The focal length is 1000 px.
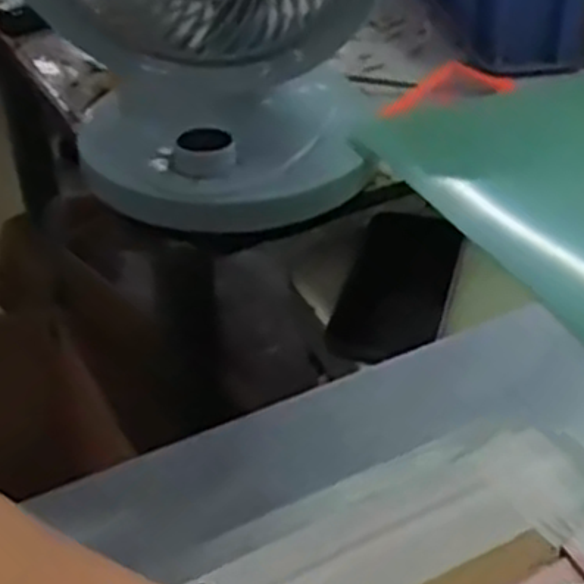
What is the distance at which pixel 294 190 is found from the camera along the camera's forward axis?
0.62 meters

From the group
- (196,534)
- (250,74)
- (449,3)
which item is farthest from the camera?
(449,3)

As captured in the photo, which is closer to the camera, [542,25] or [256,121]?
[256,121]

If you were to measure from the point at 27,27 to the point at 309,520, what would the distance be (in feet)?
1.86

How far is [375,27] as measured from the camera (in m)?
0.85

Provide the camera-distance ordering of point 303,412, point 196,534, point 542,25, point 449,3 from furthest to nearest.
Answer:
point 449,3
point 542,25
point 303,412
point 196,534

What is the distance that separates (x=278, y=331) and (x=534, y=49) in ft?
1.34

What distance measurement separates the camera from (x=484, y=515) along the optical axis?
15.30 inches

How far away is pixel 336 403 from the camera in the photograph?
0.43 m

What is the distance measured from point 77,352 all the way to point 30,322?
0.153ft

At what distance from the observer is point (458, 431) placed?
42.1 cm

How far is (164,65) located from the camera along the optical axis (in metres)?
0.58

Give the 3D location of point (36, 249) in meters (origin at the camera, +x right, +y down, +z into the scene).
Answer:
(-0.296, -0.052, 1.218)

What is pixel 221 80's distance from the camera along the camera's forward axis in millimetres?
594

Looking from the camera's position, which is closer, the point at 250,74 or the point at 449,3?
the point at 250,74

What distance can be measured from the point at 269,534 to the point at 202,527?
0.03 metres

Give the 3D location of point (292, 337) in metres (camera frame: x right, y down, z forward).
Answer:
(0.001, 0.045, 1.021)

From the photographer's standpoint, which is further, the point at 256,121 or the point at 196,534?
the point at 256,121

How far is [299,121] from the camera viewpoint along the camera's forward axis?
62.8 cm

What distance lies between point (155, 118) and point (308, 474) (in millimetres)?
275

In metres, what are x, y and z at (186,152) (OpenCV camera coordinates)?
(-0.063, -0.084, 0.607)

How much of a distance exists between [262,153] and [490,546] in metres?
0.31

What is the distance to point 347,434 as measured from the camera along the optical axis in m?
0.42
